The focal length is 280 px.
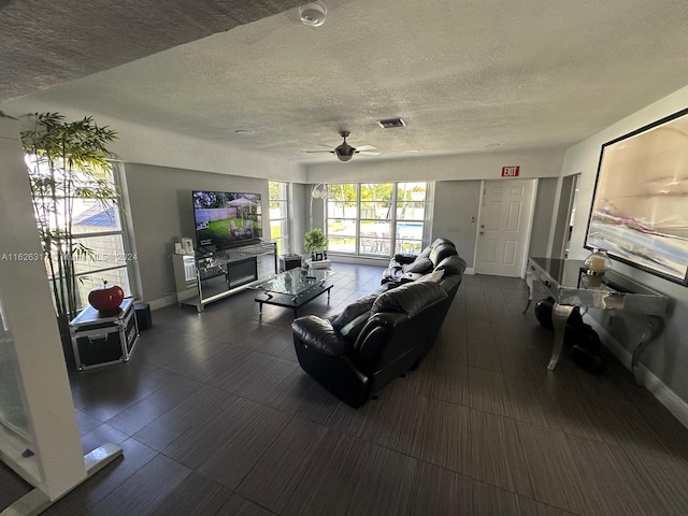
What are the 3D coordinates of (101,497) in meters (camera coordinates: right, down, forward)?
(-1.29, 1.28, 1.47)

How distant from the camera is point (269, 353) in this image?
287 cm

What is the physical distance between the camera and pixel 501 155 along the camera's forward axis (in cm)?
534

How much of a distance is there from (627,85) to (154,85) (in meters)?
3.86

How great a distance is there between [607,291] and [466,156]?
4.06 m

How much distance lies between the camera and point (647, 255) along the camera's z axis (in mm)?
2410

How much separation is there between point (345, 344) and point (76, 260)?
344 cm

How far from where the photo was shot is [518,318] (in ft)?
12.4

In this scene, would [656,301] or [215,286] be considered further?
[215,286]

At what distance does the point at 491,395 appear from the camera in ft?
7.47

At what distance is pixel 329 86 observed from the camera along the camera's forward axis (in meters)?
2.30

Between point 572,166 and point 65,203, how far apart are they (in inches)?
267

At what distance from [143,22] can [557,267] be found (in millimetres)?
3885

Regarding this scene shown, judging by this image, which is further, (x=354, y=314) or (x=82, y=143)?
(x=82, y=143)

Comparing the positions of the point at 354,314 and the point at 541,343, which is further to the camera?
the point at 541,343

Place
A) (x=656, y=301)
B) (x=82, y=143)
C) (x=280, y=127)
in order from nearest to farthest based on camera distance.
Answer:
1. (x=656, y=301)
2. (x=82, y=143)
3. (x=280, y=127)

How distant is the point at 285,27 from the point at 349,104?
1.29m

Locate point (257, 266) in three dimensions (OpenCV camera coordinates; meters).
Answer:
(-1.67, 0.16, 5.34)

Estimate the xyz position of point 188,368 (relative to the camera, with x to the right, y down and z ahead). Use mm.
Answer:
(-1461, 1036, 2594)

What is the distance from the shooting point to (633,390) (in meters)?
2.31

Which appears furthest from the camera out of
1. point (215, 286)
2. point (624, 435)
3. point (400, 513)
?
point (215, 286)

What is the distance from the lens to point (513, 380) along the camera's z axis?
8.10 ft

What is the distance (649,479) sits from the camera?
158 cm
